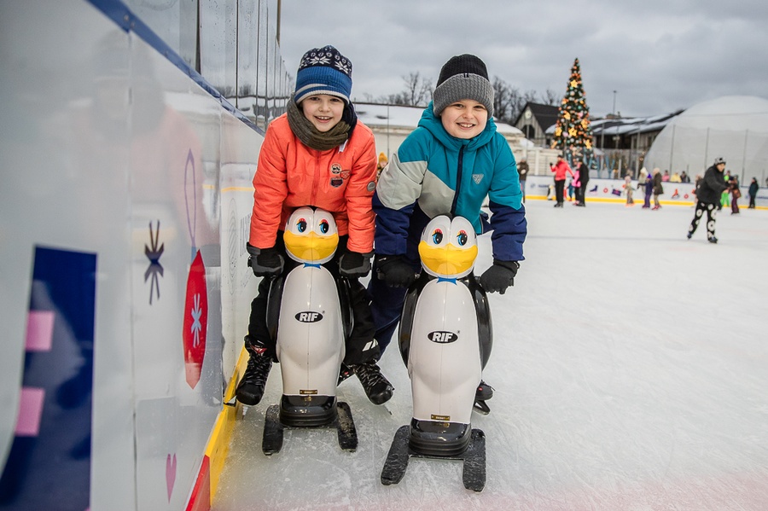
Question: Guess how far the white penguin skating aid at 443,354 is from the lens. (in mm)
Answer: I'd say 2256 mm.

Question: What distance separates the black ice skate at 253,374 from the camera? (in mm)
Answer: Somewhere near 2585 mm.

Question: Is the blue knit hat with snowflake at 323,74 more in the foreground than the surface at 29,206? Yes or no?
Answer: no

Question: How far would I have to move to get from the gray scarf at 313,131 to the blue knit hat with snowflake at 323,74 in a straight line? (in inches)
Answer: My estimate is 6.9 in.

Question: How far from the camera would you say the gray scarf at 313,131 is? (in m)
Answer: It's about 2.334 m away.

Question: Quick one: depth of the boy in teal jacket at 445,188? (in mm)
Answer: About 2387 mm from the camera.

